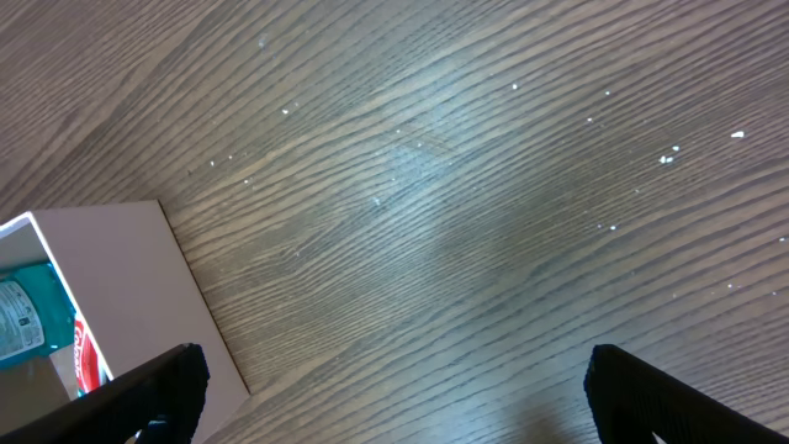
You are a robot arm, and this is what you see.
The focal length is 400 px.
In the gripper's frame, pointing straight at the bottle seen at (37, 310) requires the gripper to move down.
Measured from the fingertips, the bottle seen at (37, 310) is 37.3 cm away.
